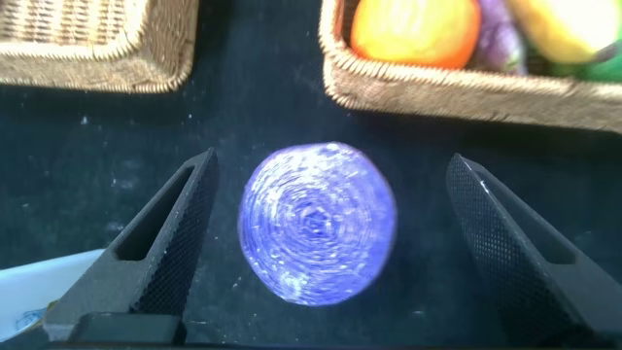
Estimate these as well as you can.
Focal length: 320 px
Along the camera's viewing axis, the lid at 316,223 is 12.0 cm out.
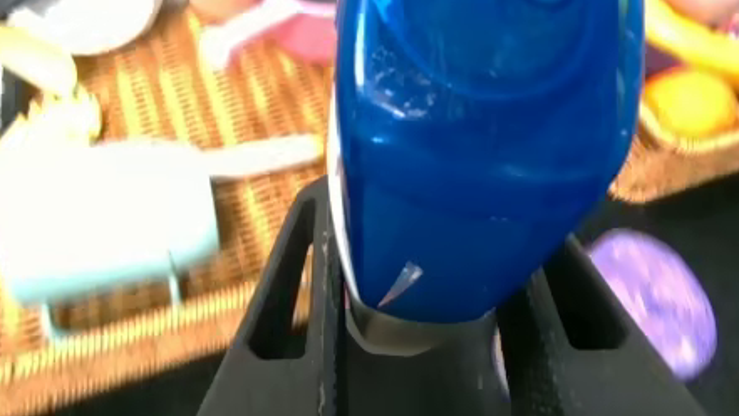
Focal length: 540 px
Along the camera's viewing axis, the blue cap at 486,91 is 5.2 cm out.
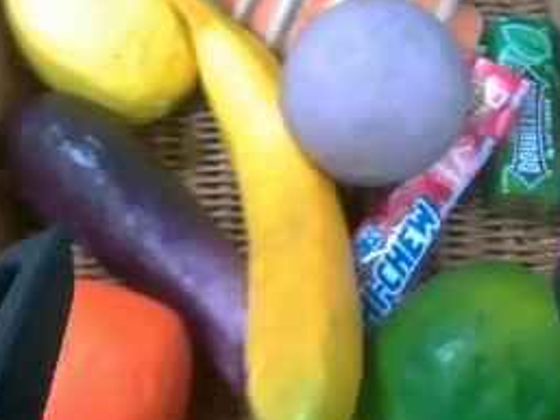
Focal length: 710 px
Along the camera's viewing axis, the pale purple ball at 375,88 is 22.5 cm out.
